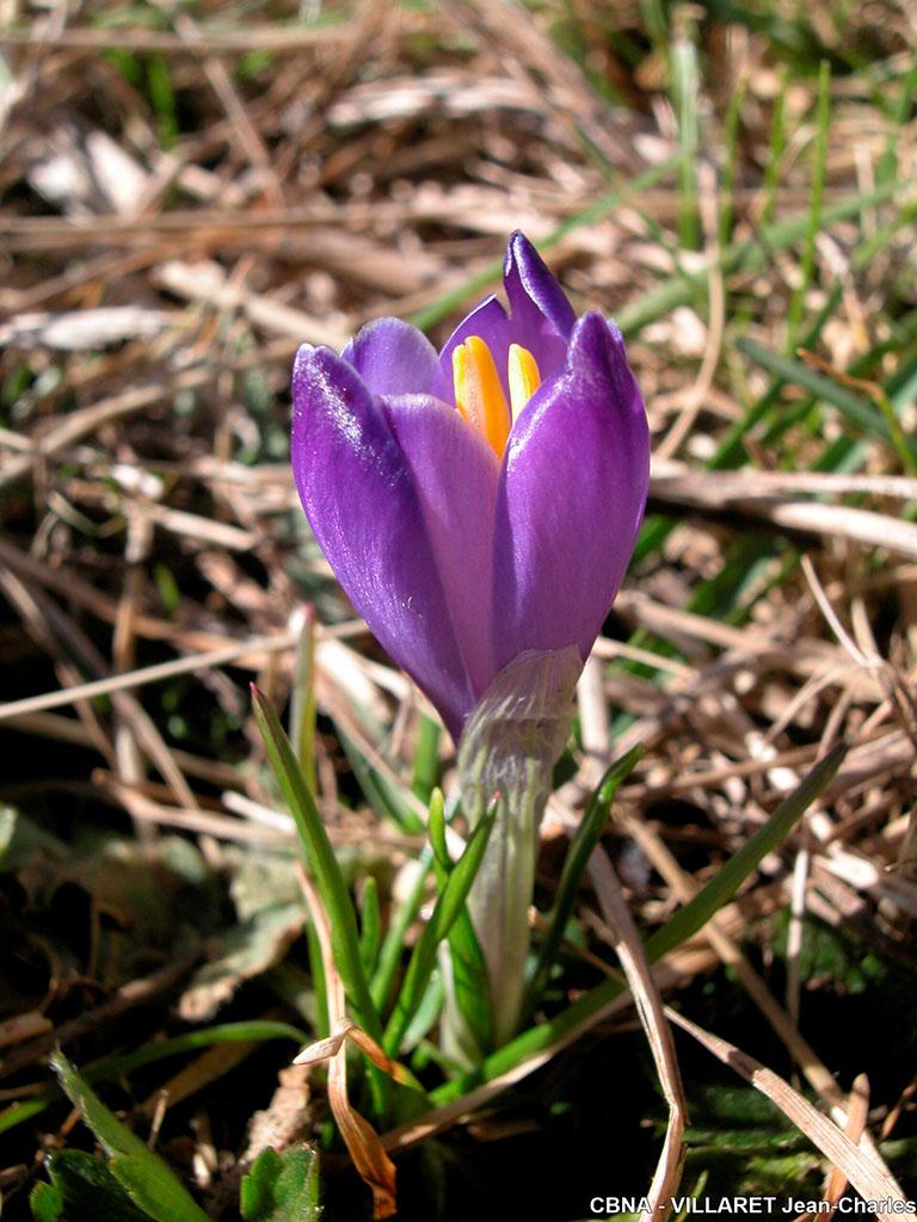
camera range to the crocus petal at (373, 526): 14.4 cm
the purple crocus flower depth from viewpoint: 14.5 cm
nearer to lens (the pale sheath at stem base / the surface at (822, 870)): the pale sheath at stem base
the surface at (500, 717) distance from lens: 15.6 cm
range offset the surface at (632, 852) behind the narrow green leaf at (662, 936): 4.5 cm
sensor-to-surface at (39, 913) distance: 20.5 cm
d(the purple crocus flower at (475, 481), the crocus petal at (373, 526)): 0.9 cm
